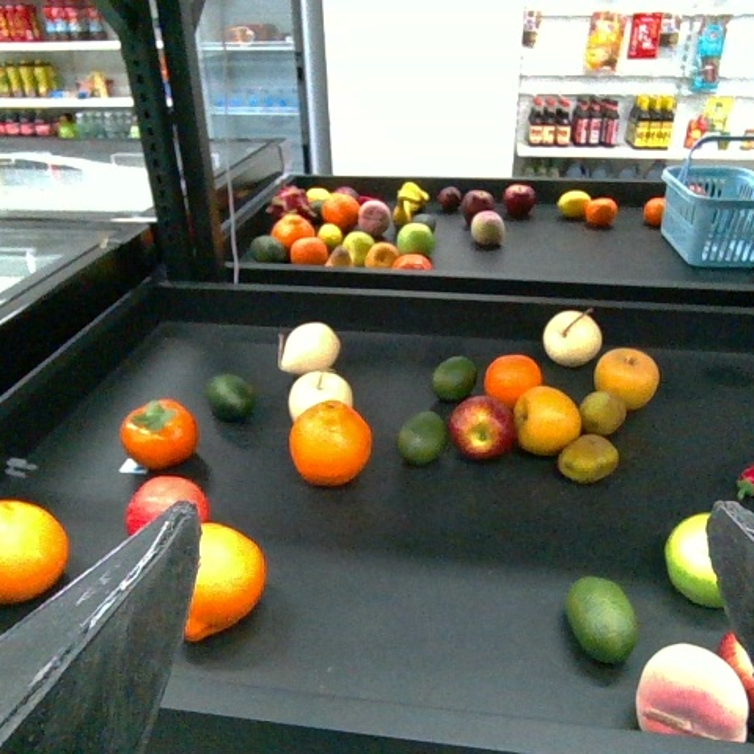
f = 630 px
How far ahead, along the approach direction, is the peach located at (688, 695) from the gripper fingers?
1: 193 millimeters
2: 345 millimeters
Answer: 1
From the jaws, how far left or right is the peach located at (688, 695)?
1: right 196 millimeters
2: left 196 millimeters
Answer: 1
